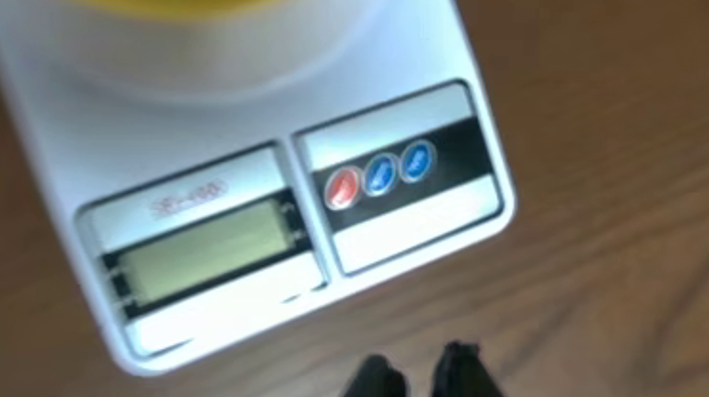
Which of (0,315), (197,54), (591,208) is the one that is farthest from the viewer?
(591,208)

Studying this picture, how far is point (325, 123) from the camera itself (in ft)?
0.717

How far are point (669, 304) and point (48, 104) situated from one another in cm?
25.5

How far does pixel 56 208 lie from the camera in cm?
20.5

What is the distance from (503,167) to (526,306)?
0.202 ft

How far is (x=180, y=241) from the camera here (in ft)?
0.698

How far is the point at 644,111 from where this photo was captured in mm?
262

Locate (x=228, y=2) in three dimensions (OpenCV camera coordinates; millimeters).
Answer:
(-31, -49, 156)

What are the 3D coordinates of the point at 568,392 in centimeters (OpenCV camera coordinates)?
(9.0, 8.2, 25.6)

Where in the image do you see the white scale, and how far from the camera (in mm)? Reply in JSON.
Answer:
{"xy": [283, 216], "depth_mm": 218}

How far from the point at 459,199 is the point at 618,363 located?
10.7 cm

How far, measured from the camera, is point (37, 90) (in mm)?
203

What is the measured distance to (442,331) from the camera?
247 mm

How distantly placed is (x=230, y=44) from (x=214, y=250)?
0.068 m

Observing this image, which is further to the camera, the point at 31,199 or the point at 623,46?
the point at 623,46

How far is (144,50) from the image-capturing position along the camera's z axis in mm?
195

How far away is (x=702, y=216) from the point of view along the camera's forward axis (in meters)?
0.267

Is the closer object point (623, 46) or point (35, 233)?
point (35, 233)
